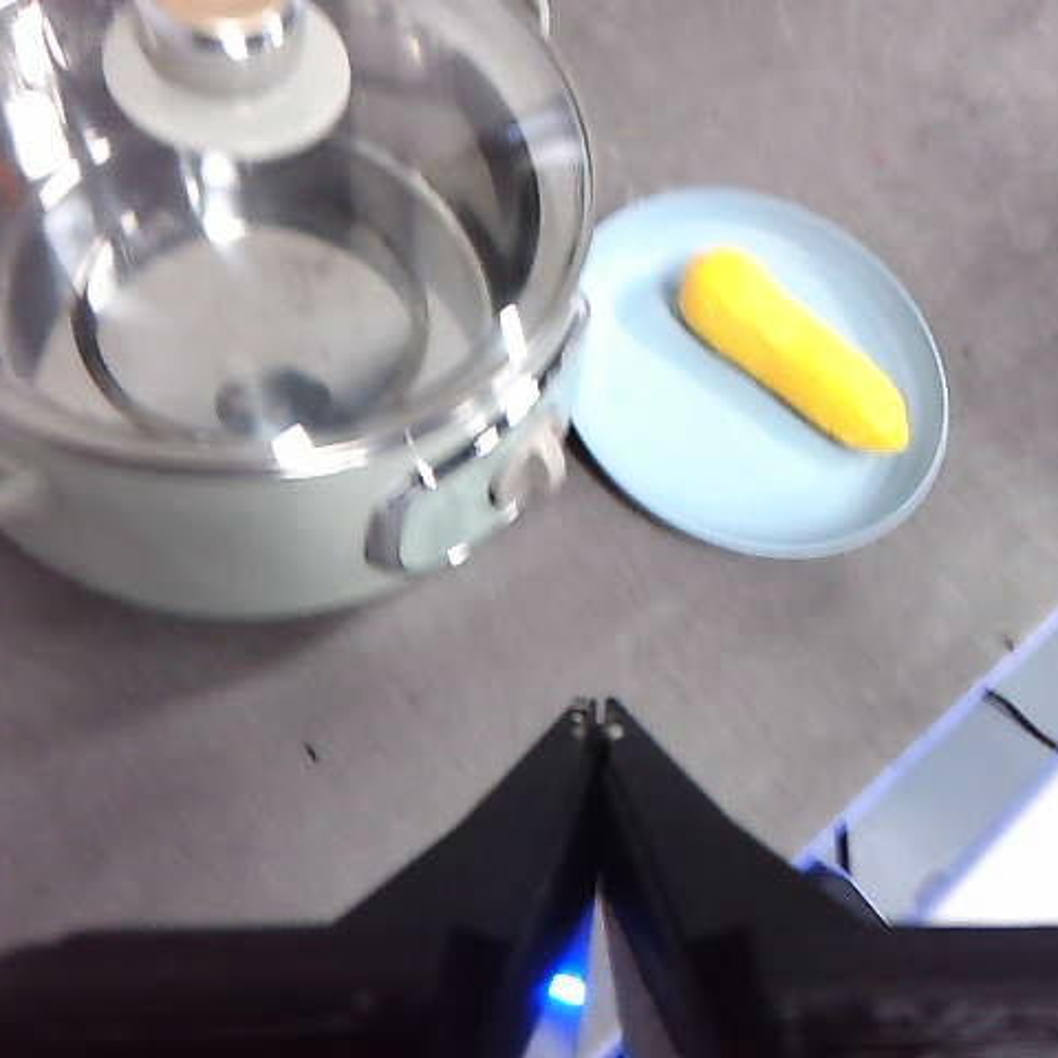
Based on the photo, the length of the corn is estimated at 0.137 m.
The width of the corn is 0.041 m.
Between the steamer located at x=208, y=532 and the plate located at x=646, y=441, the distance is 0.216 m.
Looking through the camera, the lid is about 0.437 m away.
